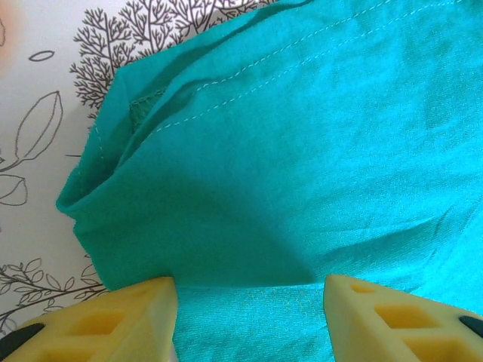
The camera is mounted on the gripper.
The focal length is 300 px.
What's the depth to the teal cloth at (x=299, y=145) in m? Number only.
0.096

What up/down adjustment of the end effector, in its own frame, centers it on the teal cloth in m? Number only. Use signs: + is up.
+0.041

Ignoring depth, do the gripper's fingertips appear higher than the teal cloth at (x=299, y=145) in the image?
no

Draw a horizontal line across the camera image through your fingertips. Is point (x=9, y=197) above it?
yes

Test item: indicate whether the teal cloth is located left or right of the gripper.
right

